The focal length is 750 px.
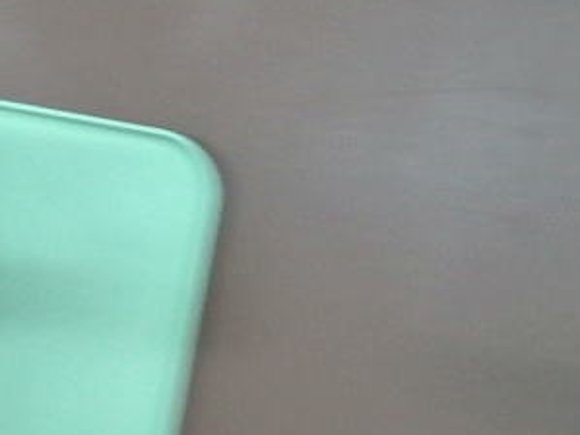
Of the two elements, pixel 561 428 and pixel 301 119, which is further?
pixel 561 428

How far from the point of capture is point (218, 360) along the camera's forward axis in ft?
1.358

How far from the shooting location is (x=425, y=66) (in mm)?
407

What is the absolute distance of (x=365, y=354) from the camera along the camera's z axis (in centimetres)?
42.0

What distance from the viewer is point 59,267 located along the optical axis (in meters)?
0.401

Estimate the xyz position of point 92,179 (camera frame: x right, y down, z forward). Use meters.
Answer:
(-0.108, -0.021, 0.398)

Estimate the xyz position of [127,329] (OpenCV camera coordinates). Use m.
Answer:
(-0.090, 0.061, 0.407)

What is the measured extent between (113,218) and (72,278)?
1.60 inches

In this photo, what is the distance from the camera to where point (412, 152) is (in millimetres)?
411

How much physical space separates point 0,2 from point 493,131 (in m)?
0.272

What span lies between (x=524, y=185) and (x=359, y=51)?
112 millimetres

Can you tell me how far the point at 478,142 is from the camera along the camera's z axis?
0.413 meters

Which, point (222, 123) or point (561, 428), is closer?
point (222, 123)

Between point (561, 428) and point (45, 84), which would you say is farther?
point (561, 428)

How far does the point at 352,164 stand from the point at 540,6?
12.6cm

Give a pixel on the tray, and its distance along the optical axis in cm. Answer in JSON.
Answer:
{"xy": [37, 352], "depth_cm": 40.4}

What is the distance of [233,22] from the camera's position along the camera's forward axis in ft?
1.304

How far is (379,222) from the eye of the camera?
0.413 m
